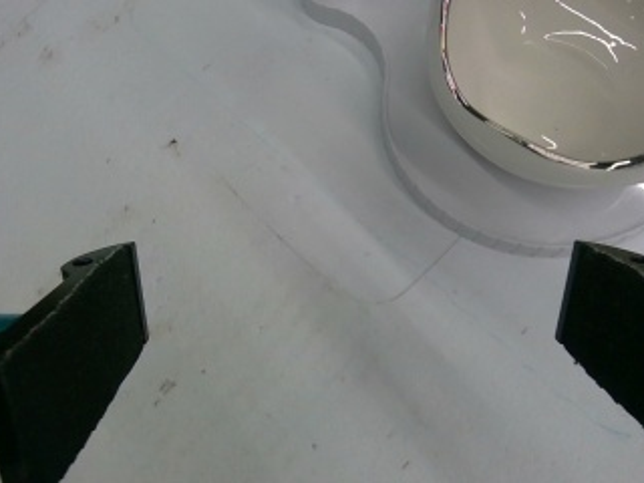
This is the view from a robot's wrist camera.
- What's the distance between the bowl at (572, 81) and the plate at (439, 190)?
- 9.2 cm or so.
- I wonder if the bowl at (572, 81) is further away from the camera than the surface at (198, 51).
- Nope.
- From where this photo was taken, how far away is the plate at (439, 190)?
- 23.3 cm from the camera.
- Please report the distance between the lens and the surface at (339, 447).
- 21.5 cm.
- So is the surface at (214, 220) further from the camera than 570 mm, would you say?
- Nope.
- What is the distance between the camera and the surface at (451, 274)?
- 23.5 cm, roughly.
